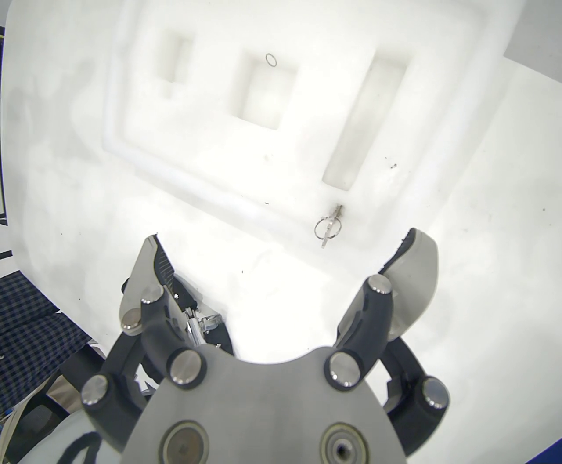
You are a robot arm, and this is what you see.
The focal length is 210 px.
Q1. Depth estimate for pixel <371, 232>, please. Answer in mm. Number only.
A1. 162

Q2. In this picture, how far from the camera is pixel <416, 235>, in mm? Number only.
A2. 92

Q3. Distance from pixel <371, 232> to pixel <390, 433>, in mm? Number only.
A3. 131

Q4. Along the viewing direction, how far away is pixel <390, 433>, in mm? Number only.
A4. 48

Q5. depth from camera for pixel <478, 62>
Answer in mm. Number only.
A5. 111

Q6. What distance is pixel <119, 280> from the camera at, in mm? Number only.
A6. 339

